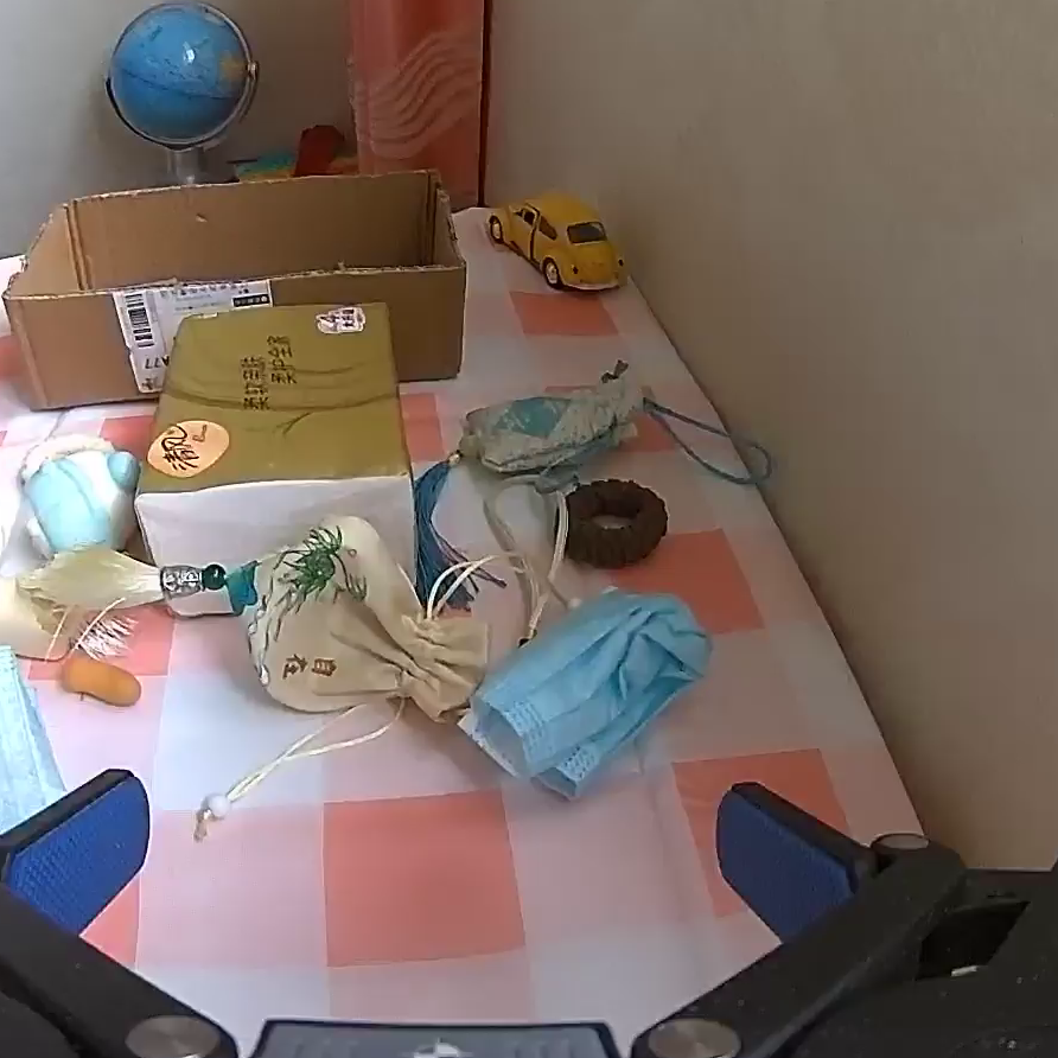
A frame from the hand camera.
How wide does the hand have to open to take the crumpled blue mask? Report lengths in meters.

0.046 m, roughly.

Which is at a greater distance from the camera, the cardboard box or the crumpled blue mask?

The cardboard box is deeper.

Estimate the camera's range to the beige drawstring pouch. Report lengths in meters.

0.286 m or so.

